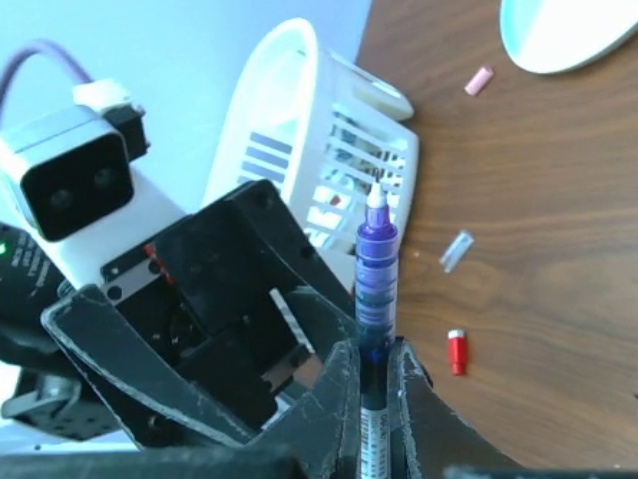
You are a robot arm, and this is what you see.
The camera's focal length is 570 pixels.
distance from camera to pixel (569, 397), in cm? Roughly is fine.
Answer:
Roughly 38cm.
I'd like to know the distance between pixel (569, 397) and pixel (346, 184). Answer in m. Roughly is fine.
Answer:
Looks like 0.32m.
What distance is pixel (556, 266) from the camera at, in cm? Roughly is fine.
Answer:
42cm or so.
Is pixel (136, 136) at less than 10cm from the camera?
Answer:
nope
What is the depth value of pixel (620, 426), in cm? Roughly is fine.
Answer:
Approximately 34cm.
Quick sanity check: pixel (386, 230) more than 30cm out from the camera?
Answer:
nope
